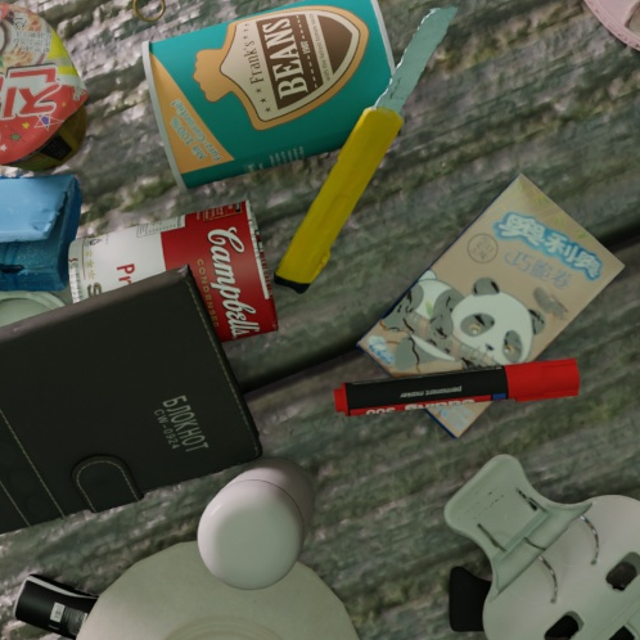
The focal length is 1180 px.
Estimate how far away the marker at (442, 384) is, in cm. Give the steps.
Edge pixels: (334, 400), (579, 377)
Real size across the view ~ 15.0 cm
Size in pixels = sqrt((579 - 334)**2 + (400 - 377)**2) = 246 px
Distance = focal length * real size / size in pixels = 1180 * 15.0 / 246 = 72.0 cm
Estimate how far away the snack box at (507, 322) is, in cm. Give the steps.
Edge pixels: (597, 239), (428, 413)
Real size across the view ~ 15.4 cm
Size in pixels = sqrt((597 - 428)**2 + (413 - 239)**2) = 243 px
Distance = focal length * real size / size in pixels = 1180 * 15.4 / 243 = 74.8 cm
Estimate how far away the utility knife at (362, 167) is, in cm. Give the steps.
Edge pixels: (444, 8), (288, 287)
Real size across the view ~ 19.4 cm
Size in pixels = sqrt((444 - 288)**2 + (287 - 8)**2) = 320 px
Distance = focal length * real size / size in pixels = 1180 * 19.4 / 320 = 71.5 cm
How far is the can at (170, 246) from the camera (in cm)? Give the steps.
Edge pixels: (69, 279), (270, 279)
Real size across the view ~ 12.9 cm
Size in pixels = 270 - 69 = 201 px
Distance = focal length * real size / size in pixels = 1180 * 12.9 / 201 = 75.7 cm
